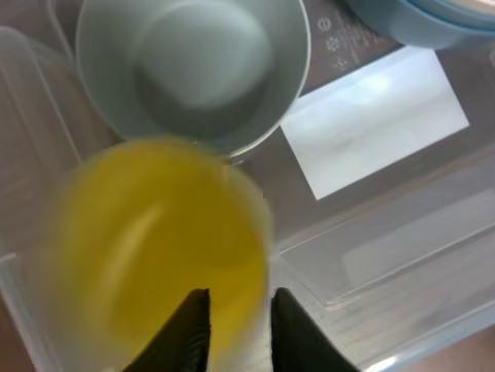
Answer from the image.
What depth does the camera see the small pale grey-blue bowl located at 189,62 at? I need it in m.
Around 0.218m.

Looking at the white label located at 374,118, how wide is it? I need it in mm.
I'd put it at 69mm.

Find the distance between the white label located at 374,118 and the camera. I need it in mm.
About 237mm.

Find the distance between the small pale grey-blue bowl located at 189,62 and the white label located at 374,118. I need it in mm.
It's about 134mm.

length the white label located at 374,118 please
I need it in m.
Roughly 0.121m at its longest.

